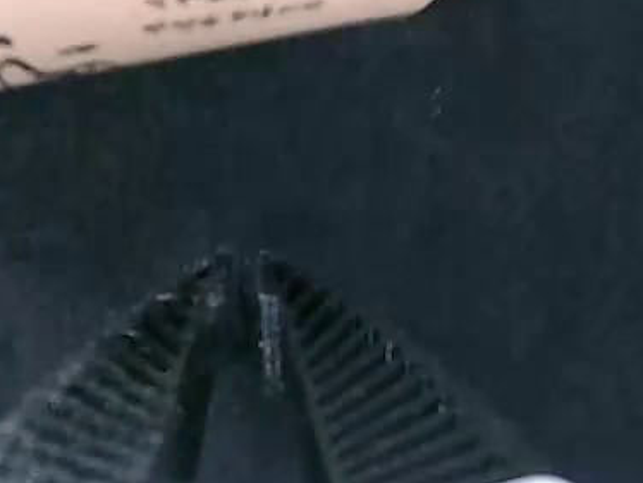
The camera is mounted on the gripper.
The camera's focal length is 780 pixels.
Prompt: In this picture, how far from the camera is the point at [636, 463]? Tell me briefly.
Response: The camera depth at the point at [636, 463] is 16.1 centimetres.

Prompt: What distance is there between the point at [573, 122] and the point at [423, 30]? Answer in a sentence.
Response: From the point at [573, 122] to the point at [423, 30] it is 3.5 centimetres.

Prompt: How far into the scene is the point at [557, 2], counting from the camera? Answer in a sentence.
Response: The distance from the camera to the point at [557, 2] is 14.7 centimetres.

Prompt: Estimate, in the real 3D scene, the distance from the point at [557, 2] to the point at [636, 463]. Answer in a sentence.
Response: From the point at [557, 2] to the point at [636, 463] it is 9.2 centimetres.

Prompt: In three-dimensional space, how far apart are the point at [483, 342] and the point at [143, 260]? Answer in a sentence.
Response: The distance from the point at [483, 342] to the point at [143, 260] is 6.6 centimetres.

Prompt: At what distance from the camera does the point at [124, 217] appear? Answer in a sentence.
Response: The estimated depth of the point at [124, 217] from the camera is 13.8 centimetres.

